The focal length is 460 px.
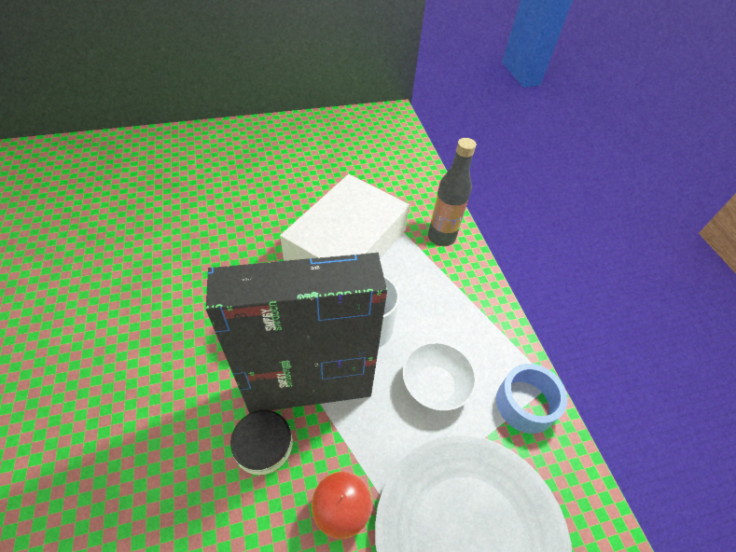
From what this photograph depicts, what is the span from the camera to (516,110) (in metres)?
2.461

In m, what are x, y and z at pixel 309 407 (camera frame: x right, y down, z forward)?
(-0.092, 0.205, 0.716)

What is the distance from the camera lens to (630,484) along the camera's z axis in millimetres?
1321

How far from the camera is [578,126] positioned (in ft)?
7.884

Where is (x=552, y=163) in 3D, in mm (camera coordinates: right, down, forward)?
(892, -544, 2201)

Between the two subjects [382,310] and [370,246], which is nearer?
[382,310]

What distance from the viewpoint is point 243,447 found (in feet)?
2.099

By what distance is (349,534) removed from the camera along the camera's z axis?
0.572m

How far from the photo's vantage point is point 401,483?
0.639 metres

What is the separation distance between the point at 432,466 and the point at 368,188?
52.7cm

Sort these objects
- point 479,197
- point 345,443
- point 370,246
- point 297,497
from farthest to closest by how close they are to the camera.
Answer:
point 479,197 → point 370,246 → point 345,443 → point 297,497

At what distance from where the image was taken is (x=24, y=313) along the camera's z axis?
78.8 centimetres

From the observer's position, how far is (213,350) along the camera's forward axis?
766 mm

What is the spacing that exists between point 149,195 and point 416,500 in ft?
2.621

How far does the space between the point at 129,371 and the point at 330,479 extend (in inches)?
15.00

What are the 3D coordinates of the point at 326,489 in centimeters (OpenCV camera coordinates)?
(-5.4, 27.2, 58.3)

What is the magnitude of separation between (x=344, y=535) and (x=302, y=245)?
460 millimetres

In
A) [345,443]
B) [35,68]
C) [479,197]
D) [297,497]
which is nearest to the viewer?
[297,497]

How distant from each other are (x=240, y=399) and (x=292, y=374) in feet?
0.493

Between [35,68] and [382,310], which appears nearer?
[382,310]

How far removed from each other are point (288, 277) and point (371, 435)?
12.73 inches

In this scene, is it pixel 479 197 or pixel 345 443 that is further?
pixel 479 197

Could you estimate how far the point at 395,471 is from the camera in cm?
64.3
